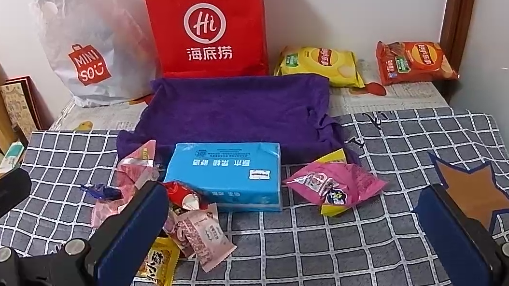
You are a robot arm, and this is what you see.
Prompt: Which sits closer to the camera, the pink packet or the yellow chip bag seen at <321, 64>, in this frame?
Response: The pink packet, it seems.

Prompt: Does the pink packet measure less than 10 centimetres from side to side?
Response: Yes

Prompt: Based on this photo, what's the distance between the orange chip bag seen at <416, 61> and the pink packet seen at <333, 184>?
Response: ~42.4 centimetres

